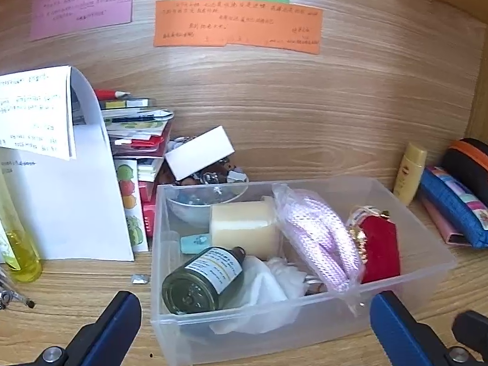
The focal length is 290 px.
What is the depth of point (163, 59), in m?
0.30
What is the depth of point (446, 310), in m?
0.26
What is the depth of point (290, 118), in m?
0.37
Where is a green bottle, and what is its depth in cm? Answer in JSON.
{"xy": [202, 285], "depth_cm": 16.9}
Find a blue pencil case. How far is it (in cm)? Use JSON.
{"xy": [448, 195], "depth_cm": 35.4}
